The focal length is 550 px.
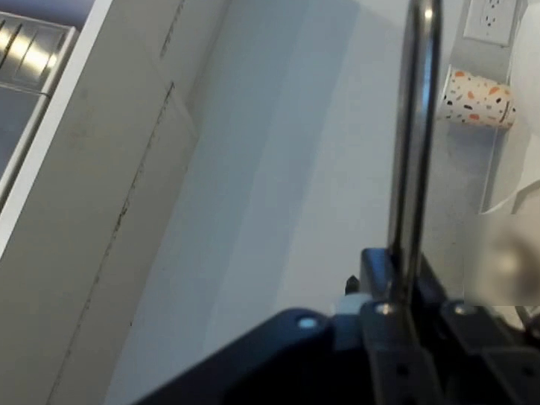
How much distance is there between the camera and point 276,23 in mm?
1015

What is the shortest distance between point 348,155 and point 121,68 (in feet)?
1.360

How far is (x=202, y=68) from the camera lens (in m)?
0.998

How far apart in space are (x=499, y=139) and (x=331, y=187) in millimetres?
281

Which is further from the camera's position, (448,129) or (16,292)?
(448,129)

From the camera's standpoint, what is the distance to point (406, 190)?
0.457 ft

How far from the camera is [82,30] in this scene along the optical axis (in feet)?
1.960

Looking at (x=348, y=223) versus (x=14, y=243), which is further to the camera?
(x=348, y=223)

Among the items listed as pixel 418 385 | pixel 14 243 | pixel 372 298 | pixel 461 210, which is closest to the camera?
pixel 418 385

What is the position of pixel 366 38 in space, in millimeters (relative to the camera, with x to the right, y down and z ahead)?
(173, -294, 988)

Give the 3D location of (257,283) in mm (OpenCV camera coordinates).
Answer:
(-20, 129, 869)

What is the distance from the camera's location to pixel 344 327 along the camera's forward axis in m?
0.126

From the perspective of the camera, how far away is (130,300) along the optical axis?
0.844 meters

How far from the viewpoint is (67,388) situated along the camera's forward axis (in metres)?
0.722

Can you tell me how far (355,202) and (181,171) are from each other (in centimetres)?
29.3

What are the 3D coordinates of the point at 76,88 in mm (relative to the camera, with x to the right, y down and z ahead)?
(-199, -118, 580)

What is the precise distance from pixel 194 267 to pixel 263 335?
2.581ft

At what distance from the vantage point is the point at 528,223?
1.936 feet

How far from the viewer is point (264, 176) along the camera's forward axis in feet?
3.032

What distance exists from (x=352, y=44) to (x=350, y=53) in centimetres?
2.0

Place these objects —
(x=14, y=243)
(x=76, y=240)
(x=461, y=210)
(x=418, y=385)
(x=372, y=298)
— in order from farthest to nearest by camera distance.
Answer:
(x=461, y=210) → (x=76, y=240) → (x=14, y=243) → (x=372, y=298) → (x=418, y=385)

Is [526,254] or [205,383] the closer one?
[205,383]

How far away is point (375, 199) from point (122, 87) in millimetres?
438
